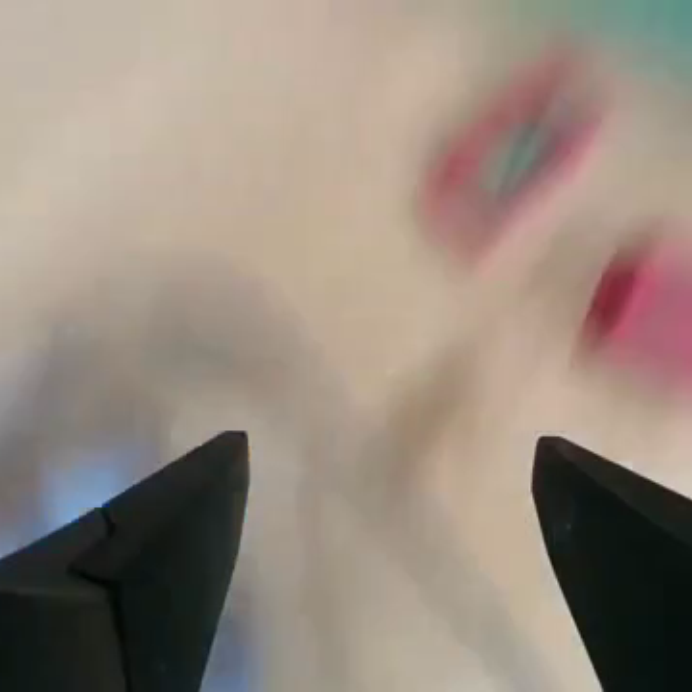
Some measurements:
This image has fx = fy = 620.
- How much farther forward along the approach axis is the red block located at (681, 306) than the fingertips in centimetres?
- 12.7 centimeters
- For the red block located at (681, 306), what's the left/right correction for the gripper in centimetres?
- 12.0 centimeters right
